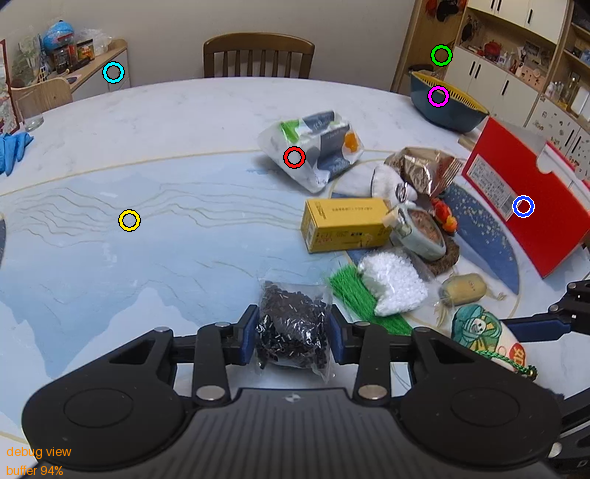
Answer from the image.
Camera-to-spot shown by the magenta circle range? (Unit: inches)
around 16.8 in
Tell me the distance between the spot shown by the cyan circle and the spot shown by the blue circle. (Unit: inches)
around 45.4 in
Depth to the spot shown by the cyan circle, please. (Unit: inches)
around 26.4 in
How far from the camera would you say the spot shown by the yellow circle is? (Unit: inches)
around 8.7 in
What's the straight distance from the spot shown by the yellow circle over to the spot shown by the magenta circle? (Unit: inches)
around 21.7 in
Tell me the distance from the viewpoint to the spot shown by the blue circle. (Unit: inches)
around 10.5 in
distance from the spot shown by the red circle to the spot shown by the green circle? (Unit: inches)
around 132.8 in
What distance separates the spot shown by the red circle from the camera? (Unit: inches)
around 9.8 in
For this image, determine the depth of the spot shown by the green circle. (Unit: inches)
around 88.9 in
